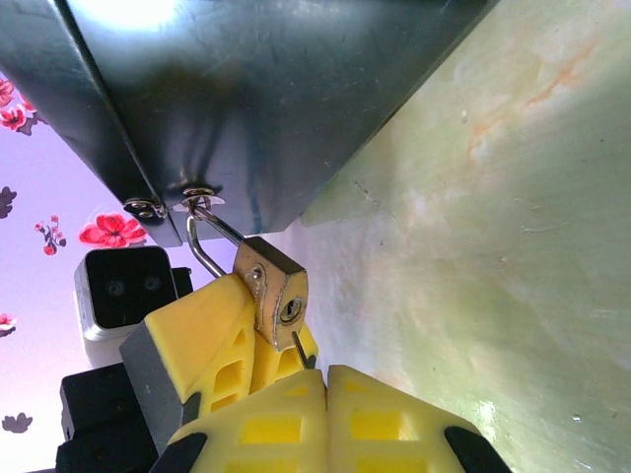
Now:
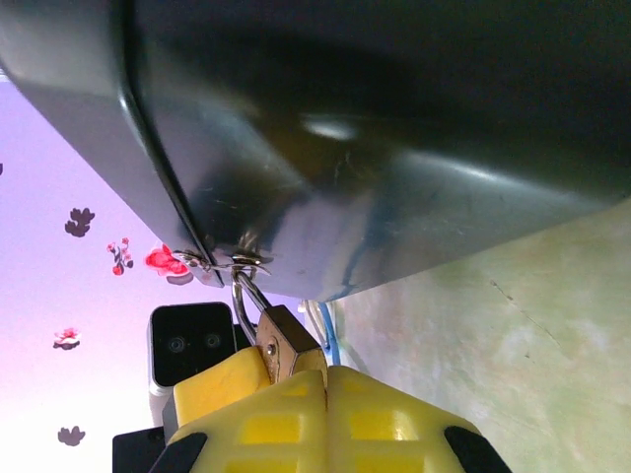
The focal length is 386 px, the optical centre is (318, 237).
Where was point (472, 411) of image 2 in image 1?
[356, 315]
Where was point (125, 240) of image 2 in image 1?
[55, 218]
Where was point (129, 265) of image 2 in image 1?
[62, 244]
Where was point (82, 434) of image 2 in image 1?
[29, 419]
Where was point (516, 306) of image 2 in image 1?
[370, 198]
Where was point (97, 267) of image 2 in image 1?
[25, 248]
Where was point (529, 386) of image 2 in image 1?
[385, 272]
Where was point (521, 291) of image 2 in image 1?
[371, 181]
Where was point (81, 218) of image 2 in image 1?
[2, 198]
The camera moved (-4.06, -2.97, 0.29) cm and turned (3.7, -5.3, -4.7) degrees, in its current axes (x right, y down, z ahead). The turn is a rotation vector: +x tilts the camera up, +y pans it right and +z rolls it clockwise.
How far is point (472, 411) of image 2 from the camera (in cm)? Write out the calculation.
Match in image 1: (356, 315)
Lens distortion: small
With the camera's turn undone = (356, 315) rotated by (-3.7, 5.3, 4.7) degrees = (386, 347)
Disparity in x = 386 − 472 = -86 px
Pixels from centre = 386 − 318 = 68 px
Depth = (focal length × move right − pixels from centre × move ahead) ÷ disparity = (386 × (-4.06) − 68 × 0.29) ÷ (-86) = (-1567.16 − 19.72) ÷ (-86) = -1586.88 ÷ (-86) = 18.5 cm
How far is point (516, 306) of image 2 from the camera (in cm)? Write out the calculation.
Match in image 1: (370, 198)
Lens distortion: small
With the camera's turn undone = (370, 198) rotated by (-3.7, 5.3, 4.7) degrees = (409, 229)
Disparity in x = 409 − 516 = -107 px
Pixels from centre = 409 − 318 = 91 px
Depth = (focal length × move right − pixels from centre × move ahead) ÷ disparity = (386 × (-4.06) − 91 × 0.29) ÷ (-107) = (-1567.16 − 26.39) ÷ (-107) = -1593.55 ÷ (-107) = 14.9 cm
